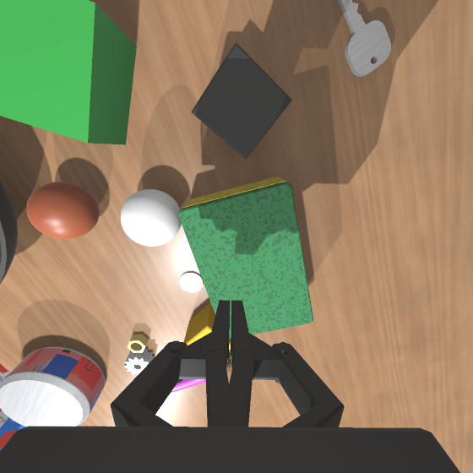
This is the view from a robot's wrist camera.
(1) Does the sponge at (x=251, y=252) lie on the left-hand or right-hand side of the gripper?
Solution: Right, that's it.
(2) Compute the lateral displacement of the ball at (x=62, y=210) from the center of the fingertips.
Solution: Just about 10.4 cm left.
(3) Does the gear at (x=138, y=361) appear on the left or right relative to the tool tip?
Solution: Hmm, left.
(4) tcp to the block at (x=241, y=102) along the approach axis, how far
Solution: 2.9 cm in the pointing direction.
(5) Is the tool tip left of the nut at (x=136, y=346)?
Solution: No.
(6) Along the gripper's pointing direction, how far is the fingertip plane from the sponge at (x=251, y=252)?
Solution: 3.6 cm more.
